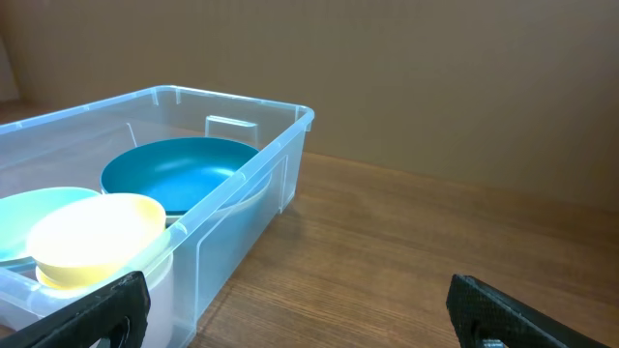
The large blue bowl at column 172, row 169 sits 40.9 centimeters from the gripper's fingertips.
Looking through the camera, the container at column 59, row 145 is about 36.4 centimeters away.
Looking through the camera, the light blue bowl at column 26, row 207 is about 31.8 centimeters away.
The lateral offset of the light blue bowl at column 26, row 207 from the gripper fingertips is 28.8 centimeters to the left.
The side of the gripper that the container at column 59, row 145 is on is the left.
